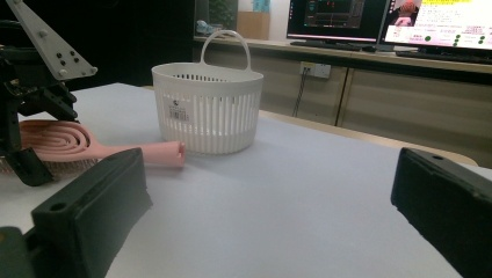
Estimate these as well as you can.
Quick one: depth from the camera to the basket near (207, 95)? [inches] 11.8
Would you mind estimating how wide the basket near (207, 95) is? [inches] 5.5
